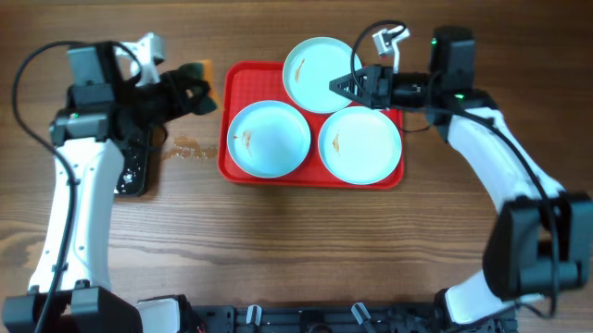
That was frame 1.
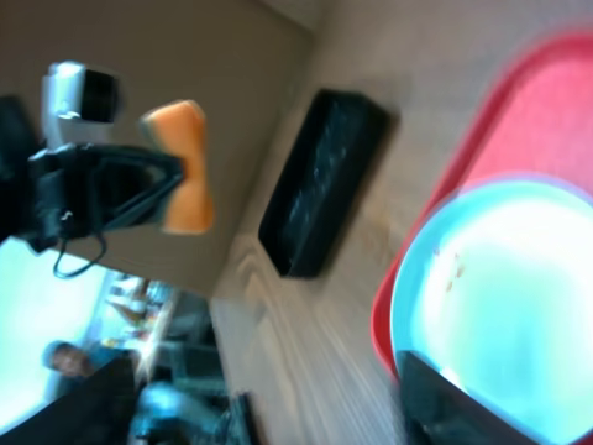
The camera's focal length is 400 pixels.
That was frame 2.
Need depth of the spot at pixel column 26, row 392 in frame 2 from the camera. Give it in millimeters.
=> 2911 millimetres
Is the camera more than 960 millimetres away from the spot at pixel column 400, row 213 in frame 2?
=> no
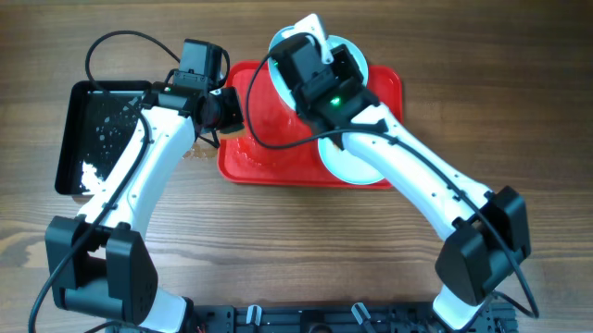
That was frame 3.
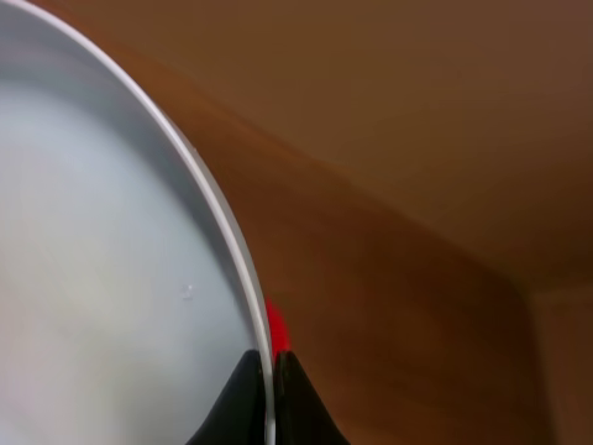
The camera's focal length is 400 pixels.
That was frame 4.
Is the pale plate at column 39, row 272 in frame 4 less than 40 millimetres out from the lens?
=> no
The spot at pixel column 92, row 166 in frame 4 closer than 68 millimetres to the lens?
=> no
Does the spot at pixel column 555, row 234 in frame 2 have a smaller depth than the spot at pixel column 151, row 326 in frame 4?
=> no
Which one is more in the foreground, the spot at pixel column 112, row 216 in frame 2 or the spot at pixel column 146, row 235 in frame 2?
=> the spot at pixel column 112, row 216 in frame 2
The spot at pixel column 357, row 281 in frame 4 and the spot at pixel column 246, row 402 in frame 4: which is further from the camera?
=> the spot at pixel column 357, row 281 in frame 4
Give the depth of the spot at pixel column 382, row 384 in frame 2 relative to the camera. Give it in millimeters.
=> 386 millimetres
